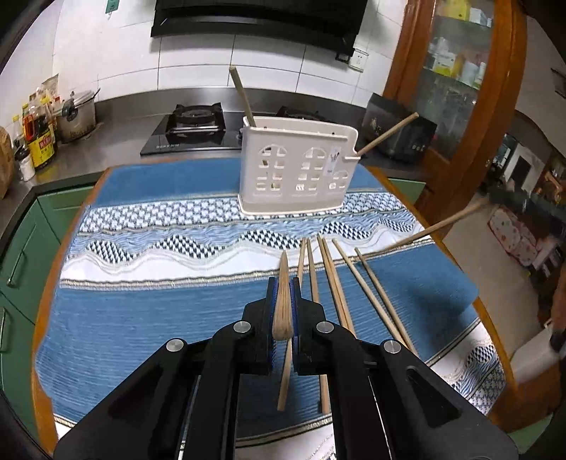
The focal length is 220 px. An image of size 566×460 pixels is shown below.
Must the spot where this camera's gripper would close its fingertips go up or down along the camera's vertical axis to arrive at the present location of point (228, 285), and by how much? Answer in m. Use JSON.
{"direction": "down", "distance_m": 0.033}

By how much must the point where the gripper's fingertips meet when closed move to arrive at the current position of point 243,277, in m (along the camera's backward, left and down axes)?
(-0.131, 0.051, 0.026)

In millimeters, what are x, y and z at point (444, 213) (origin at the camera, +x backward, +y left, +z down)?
(-830, -754, -70)

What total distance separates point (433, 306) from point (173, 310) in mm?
364

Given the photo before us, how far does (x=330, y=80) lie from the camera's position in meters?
0.90

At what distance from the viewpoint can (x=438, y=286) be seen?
0.30 m

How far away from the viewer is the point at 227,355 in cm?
6.3

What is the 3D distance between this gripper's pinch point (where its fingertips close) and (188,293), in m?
0.15

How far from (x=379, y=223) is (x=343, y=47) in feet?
2.96

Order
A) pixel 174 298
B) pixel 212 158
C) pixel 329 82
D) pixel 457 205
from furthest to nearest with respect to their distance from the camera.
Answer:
pixel 329 82
pixel 457 205
pixel 212 158
pixel 174 298

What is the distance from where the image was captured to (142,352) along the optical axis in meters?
0.16

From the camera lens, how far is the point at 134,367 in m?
0.15

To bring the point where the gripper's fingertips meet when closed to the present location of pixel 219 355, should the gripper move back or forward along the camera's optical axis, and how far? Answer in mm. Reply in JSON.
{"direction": "back", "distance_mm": 68}

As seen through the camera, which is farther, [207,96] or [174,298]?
[207,96]

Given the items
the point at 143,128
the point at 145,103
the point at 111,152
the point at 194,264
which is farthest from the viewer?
the point at 145,103

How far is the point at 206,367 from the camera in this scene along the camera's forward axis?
56 mm

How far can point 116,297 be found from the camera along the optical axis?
196 millimetres

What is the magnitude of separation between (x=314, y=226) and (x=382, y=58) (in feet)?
3.79

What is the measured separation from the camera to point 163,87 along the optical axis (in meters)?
0.71

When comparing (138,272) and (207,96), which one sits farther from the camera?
(207,96)

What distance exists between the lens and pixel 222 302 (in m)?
0.23

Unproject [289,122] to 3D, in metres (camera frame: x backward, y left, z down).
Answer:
(-0.315, -0.007, -0.166)

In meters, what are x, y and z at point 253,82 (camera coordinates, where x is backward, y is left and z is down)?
(-0.833, 0.144, -0.670)

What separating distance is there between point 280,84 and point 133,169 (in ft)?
2.59

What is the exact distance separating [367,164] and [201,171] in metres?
0.54

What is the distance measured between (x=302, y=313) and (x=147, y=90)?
108.8 centimetres

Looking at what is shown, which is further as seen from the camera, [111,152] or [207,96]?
[207,96]
